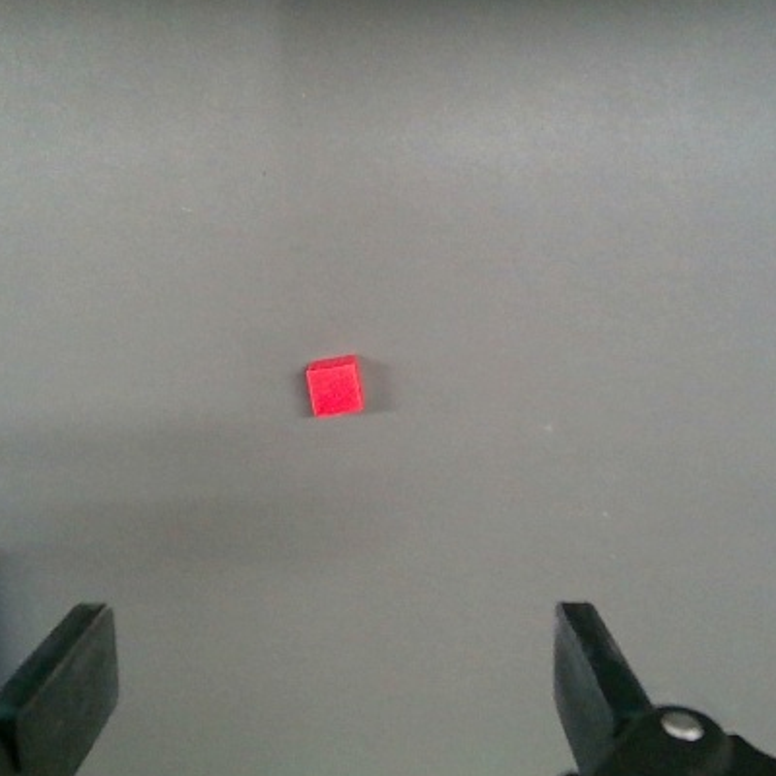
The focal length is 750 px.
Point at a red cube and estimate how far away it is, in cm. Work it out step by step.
Position in the image: (336, 392)
Edge pixels: (330, 360), (339, 414)
Apparent size = √((339 - 330)² + (414 - 360)²) = 55 px
Actual size ≈ 4.0 cm
Depth = focal length · actual size / apparent size = 750 · 4.0 / 55 = 54.5 cm
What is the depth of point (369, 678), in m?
0.633
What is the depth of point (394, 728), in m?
0.642
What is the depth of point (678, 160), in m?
0.547
